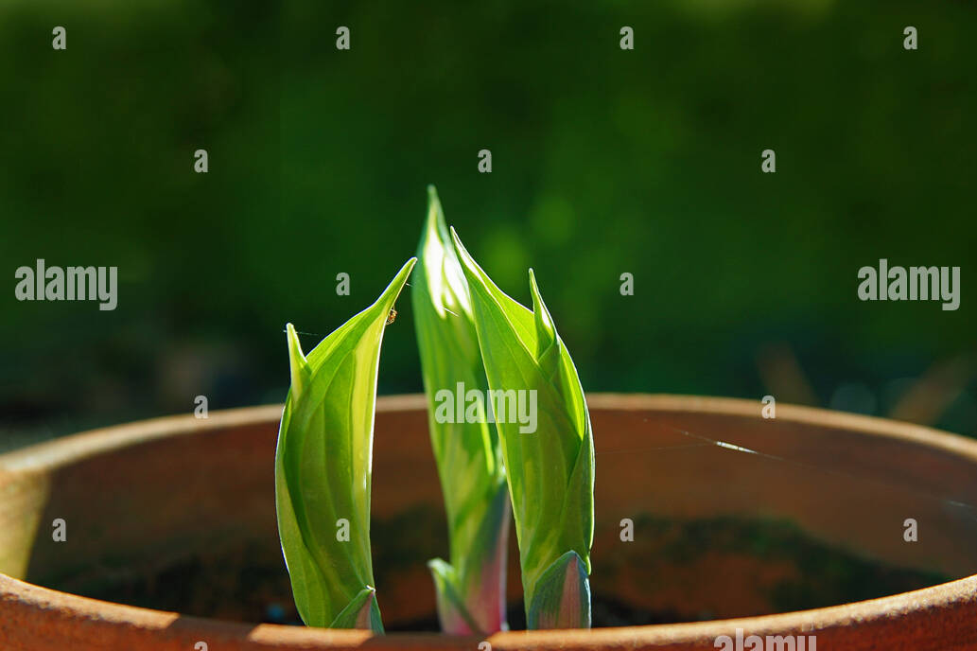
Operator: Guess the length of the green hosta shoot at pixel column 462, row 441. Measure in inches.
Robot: 4.3
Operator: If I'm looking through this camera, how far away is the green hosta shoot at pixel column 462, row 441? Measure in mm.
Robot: 417
